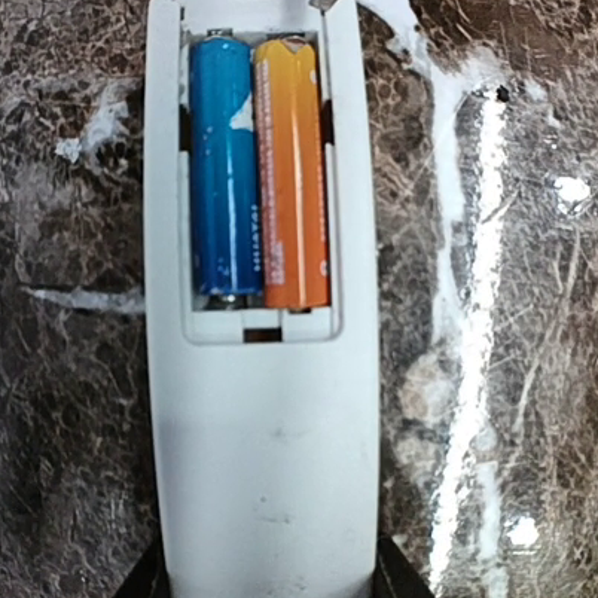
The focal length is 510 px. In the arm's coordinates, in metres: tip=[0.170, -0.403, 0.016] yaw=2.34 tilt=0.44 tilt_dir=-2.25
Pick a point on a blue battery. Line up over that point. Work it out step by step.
Blue battery: at (225, 194)
Where the gripper would land: (273, 556)
Gap right in the picture ≈ -0.006 m
Gap up in the picture ≈ 0.067 m
Picture right, in the arm's axes = (cos(yaw), sin(yaw)) = (cos(2.34), sin(2.34)) = (-0.696, 0.718)
Picture up, in the arm's axes = (-sin(yaw), cos(yaw)) = (-0.718, -0.696)
Move = gap right × picture right + gap up × picture up = -0.006 × (-0.696, 0.718) + 0.067 × (-0.718, -0.696) = (-0.044, -0.051) m
Goal = tip + move = (0.170, -0.403) + (-0.044, -0.051) = (0.126, -0.454) m
Distance to move = √((-0.044)² + (-0.051)²) = 0.067 m
Lined up to begin with (within 0.02 m)? 0.067 ≥ 0.02, so no
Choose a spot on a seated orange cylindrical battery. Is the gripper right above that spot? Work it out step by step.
Seated orange cylindrical battery: at (284, 61)
Where the gripper would land: (273, 556)
Gap right in the picture ≈ 0.004 m
Gap up in the picture ≈ 0.088 m
Picture right, in the arm's axes = (cos(yaw), sin(yaw)) = (cos(2.34), sin(2.34)) = (-0.696, 0.718)
Picture up, in the arm's axes = (-sin(yaw), cos(yaw)) = (-0.718, -0.696)
Move = gap right × picture right + gap up × picture up = 0.004 × (-0.696, 0.718) + 0.088 × (-0.718, -0.696) = (-0.066, -0.058) m
Goal = tip + move = (0.170, -0.403) + (-0.066, -0.058) = (0.104, -0.461) m
Distance to move = √((-0.066)² + (-0.058)²) = 0.088 m
Lined up (within 0.02 m)? 0.088 ≥ 0.02, so no
